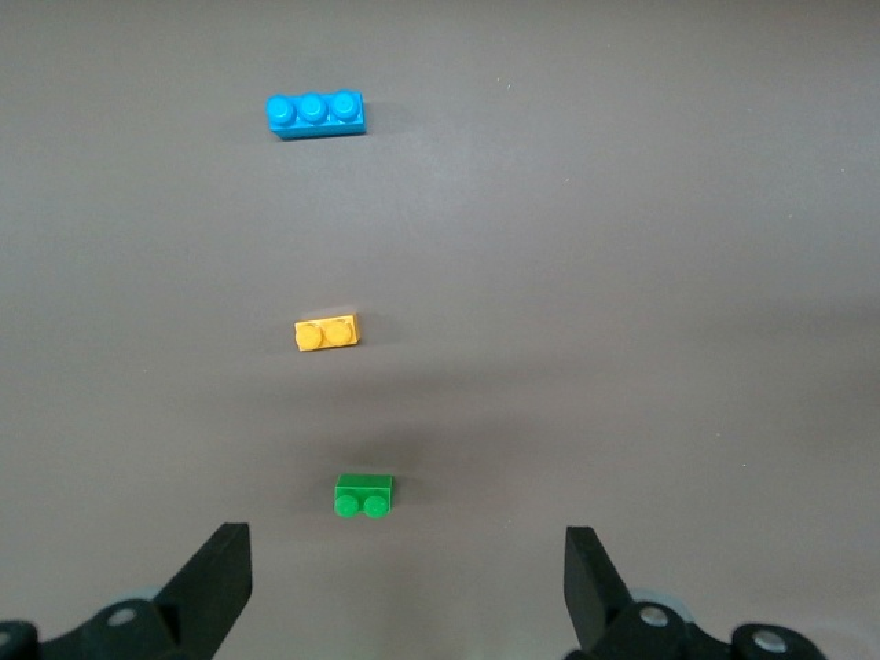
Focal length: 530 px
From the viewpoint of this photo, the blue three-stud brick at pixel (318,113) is 52.1 centimetres away.
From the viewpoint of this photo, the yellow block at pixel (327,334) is 56.1 centimetres away.
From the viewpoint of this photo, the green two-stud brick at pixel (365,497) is 59.9 centimetres away.
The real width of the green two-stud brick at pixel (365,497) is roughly 4.4 centimetres.
